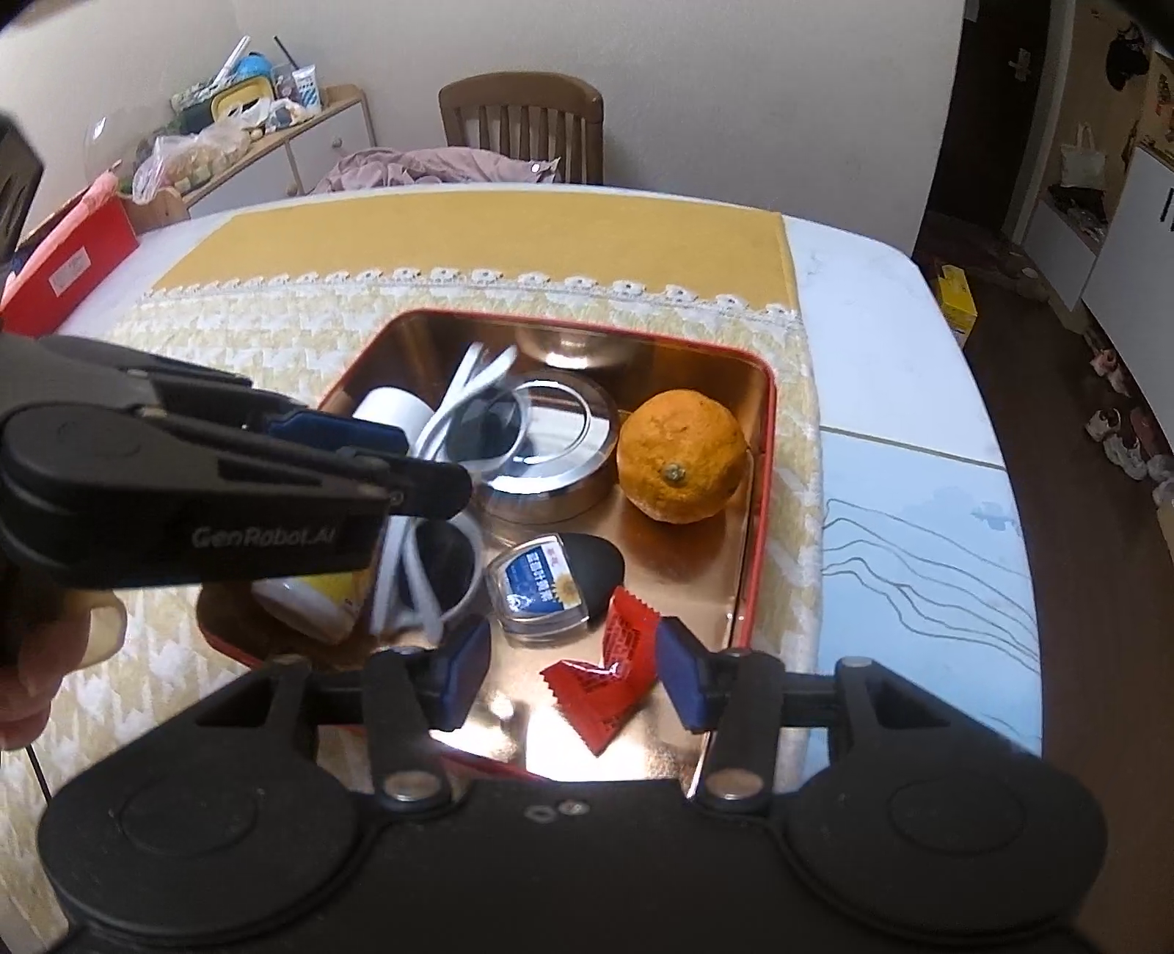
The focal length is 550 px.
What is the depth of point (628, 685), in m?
0.180
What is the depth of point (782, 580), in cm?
22.4
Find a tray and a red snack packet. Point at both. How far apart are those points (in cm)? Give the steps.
Tray: at (698, 571), depth ≈ 22.4 cm
Red snack packet: at (596, 697), depth ≈ 17.6 cm
Offset in the image plane ≈ 5.8 cm
Depth offset = 22.4 - 17.6 = 4.8 cm
Straight-line distance = √(offset in the image plane² + depth offset²) = √(5.8² + 4.8²) = 7.5 cm
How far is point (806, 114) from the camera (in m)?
0.826
